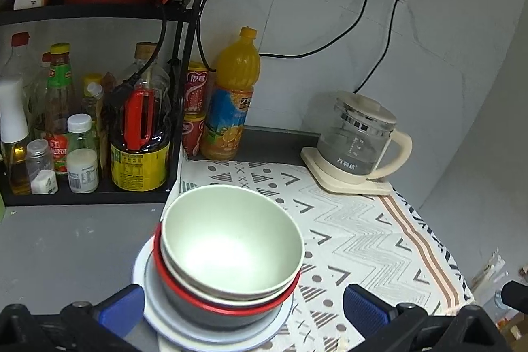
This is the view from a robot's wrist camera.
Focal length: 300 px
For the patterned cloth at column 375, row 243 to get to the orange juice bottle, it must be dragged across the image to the left.
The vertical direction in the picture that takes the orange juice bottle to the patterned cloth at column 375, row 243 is down.
